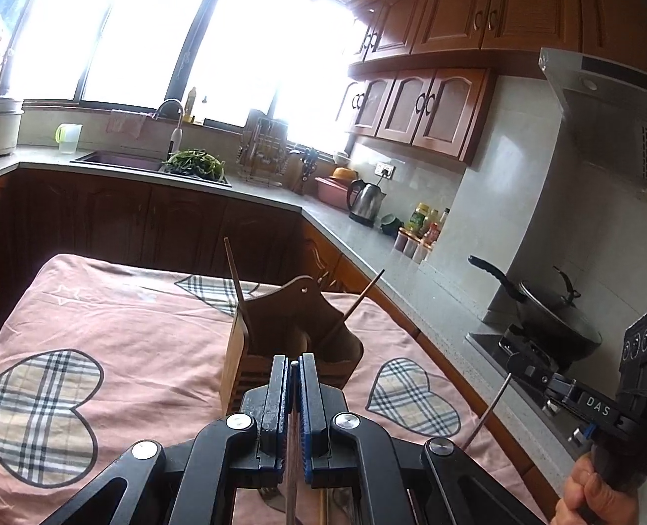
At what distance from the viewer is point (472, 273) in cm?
97.8

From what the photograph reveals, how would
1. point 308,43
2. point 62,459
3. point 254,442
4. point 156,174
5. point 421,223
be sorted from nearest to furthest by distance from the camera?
point 254,442
point 62,459
point 156,174
point 421,223
point 308,43

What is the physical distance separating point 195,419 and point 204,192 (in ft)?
3.742

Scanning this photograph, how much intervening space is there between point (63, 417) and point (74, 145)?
5.292 feet

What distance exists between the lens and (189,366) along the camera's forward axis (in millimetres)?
382

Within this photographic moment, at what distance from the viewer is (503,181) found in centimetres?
90.0

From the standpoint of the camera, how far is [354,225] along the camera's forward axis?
1.543 metres

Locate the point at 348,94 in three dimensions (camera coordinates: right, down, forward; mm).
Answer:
(187, -1107, 1792)

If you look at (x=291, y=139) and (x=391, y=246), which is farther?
(x=291, y=139)

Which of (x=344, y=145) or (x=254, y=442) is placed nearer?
(x=254, y=442)

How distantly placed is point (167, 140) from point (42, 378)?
1.639 m

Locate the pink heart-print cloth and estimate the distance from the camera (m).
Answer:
[106,317], 0.390 m

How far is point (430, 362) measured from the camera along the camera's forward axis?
2.095 feet

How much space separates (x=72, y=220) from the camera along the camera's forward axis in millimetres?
1031

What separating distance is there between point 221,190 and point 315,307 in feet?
3.557

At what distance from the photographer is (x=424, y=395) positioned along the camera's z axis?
20.23 inches

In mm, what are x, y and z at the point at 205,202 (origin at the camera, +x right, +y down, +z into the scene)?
(-521, -275, 1283)

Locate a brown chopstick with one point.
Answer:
(290, 504)

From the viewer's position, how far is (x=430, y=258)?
1.161 m
